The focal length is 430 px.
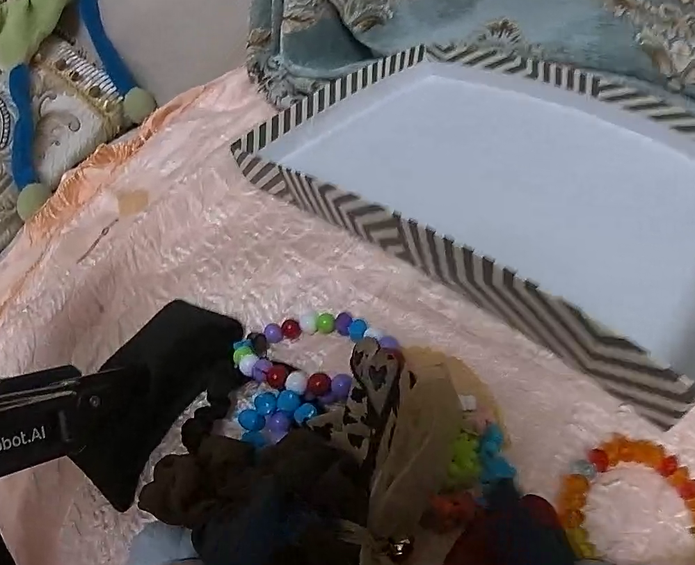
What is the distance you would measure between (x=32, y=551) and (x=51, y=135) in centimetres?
68.9

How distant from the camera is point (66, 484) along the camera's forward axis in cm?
17.7

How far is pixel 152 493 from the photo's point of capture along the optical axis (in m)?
0.125

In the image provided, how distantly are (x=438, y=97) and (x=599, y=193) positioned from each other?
0.183 m

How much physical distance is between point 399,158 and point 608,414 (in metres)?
0.219

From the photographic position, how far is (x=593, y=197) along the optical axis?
226 millimetres

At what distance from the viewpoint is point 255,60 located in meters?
0.458

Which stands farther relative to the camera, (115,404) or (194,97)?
(194,97)

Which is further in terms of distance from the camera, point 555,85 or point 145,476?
point 555,85

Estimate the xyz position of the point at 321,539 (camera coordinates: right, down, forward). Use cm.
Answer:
(-0.8, 7.2, 10.6)

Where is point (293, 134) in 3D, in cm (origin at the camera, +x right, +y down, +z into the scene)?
(-4.6, -12.5, 34.2)

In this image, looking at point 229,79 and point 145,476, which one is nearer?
point 145,476

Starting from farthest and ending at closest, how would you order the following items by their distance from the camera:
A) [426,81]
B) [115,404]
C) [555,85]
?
[426,81] → [555,85] → [115,404]

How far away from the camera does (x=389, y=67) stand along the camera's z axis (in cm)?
37.3

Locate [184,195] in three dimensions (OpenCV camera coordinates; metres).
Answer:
(-0.128, -0.074, 0.320)

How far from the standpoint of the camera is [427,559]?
11.4cm

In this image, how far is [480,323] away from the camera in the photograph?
186mm

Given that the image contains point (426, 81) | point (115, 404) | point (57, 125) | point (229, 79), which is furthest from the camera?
point (57, 125)

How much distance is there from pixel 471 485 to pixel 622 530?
59 millimetres

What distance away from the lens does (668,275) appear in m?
0.175

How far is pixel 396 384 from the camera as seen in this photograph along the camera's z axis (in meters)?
0.125

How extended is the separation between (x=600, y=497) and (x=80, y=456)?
0.717 ft

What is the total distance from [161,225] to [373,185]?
0.159m
